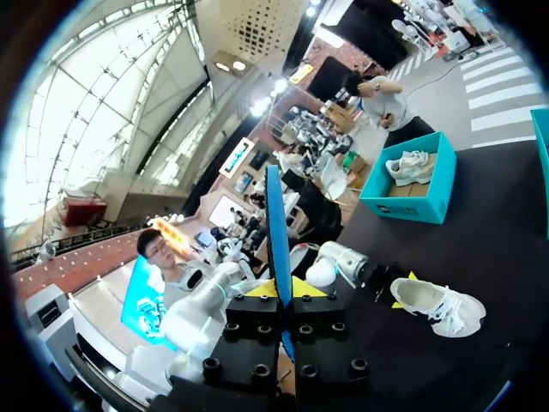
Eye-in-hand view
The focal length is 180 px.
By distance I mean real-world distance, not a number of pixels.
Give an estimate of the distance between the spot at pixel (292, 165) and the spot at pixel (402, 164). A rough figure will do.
Around 4401 mm.
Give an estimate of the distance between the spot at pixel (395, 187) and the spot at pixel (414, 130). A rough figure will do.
Around 911 mm.
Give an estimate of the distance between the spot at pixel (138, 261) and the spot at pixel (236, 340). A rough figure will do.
Around 1568 mm.
